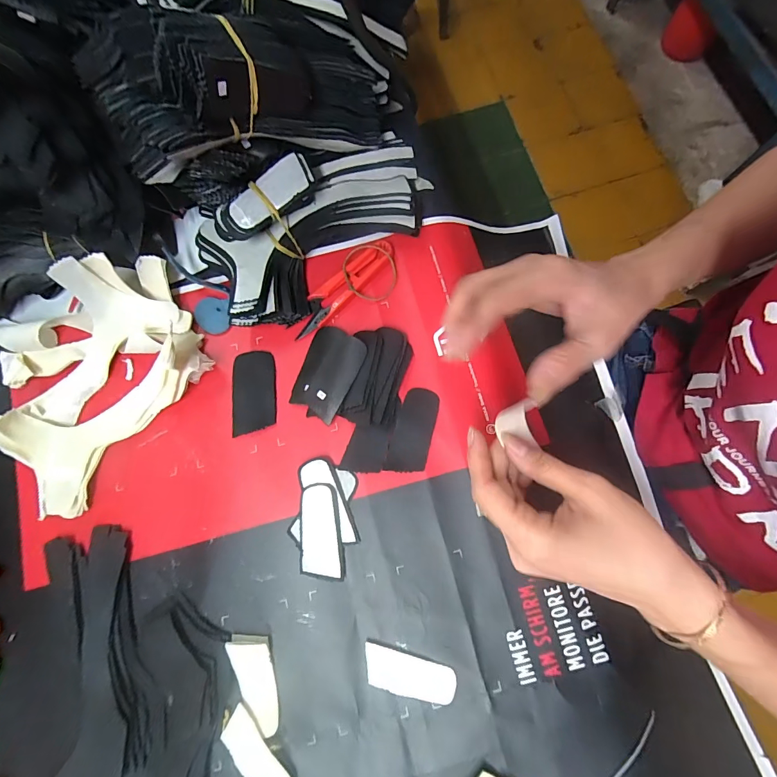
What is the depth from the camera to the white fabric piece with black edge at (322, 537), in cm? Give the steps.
Opposite edges: (320, 483), (322, 577)
True size across the line of sight ≈ 7.5 cm
Size in the image = √((322 − 320)² + (577 − 483)²) = 94 px
Focal length ≈ 390 px
Depth = focal length × true size ÷ size in the image = 390 × 7.5 ÷ 94 = 31.1 cm
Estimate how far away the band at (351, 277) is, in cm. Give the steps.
Opposite edges: (372, 243), (372, 302)
True size across the line of sight ≈ 5.4 cm
Size in the image = 302 − 243 = 59 px
Depth = focal length × true size ÷ size in the image = 390 × 5.4 ÷ 59 = 35.7 cm
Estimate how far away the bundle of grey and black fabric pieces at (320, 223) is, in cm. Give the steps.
Opposite edges: (230, 290), (414, 147)
True size across the line of sight ≈ 20.0 cm
Size in the image = √((414 − 230)² + (290 − 147)²) = 233 px
Depth = focal length × true size ÷ size in the image = 390 × 20.0 ÷ 233 = 33.5 cm
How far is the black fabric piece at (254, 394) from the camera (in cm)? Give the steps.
Opposite edges: (252, 351), (252, 433)
True size across the line of sight ≈ 7.1 cm
Size in the image = 433 − 351 = 82 px
Depth = focal length × true size ÷ size in the image = 390 × 7.1 ÷ 82 = 33.8 cm
